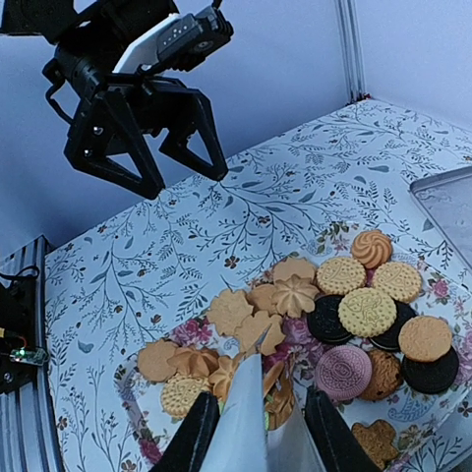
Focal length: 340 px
If this photo were mirrored by mistake, on which side of the flower-shaped cookie at (293, 297) would the golden cookie at (368, 312) appear, right or left?
Left
Pick the item nearer the photo's left edge: the flower-shaped cookie at (293, 297) or the golden cookie at (368, 312)?
The flower-shaped cookie
For someone facing the lens head-on, which arm, left or right, could reach the floral tray at (416, 415) without crossing their body?
Left
